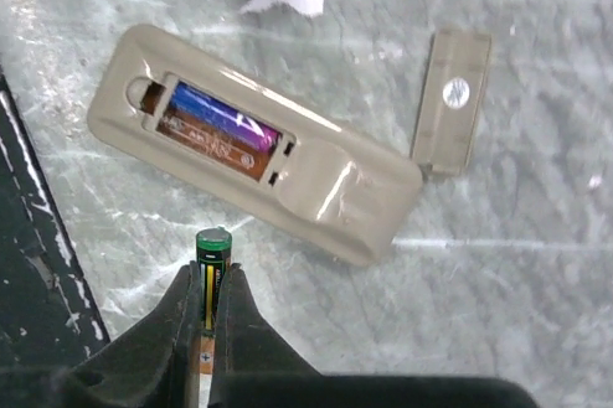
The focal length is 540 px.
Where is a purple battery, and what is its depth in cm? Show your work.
Position in the image: (190, 99)
Opposite edges: (174, 92), (276, 145)
Apparent size = sqrt((276 - 174)**2 + (145 - 92)**2) = 115 px
Real size ~ 4.3 cm
Depth = focal length * real size / apparent size = 540 * 4.3 / 115 = 20.2 cm
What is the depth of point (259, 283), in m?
0.239
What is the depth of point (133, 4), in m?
0.218
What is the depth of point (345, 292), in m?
0.239
